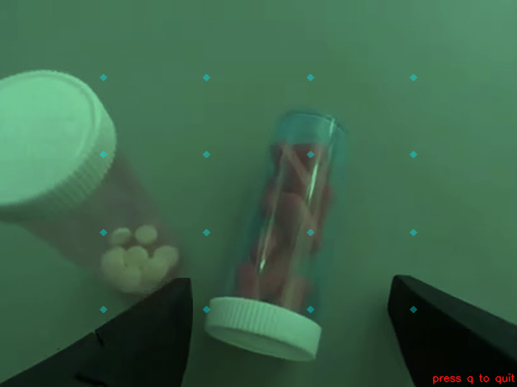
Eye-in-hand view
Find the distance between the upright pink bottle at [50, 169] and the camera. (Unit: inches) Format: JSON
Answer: {"value_in": 2.3}
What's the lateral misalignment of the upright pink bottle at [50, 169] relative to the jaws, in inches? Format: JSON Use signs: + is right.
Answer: {"right_in": -1.6}
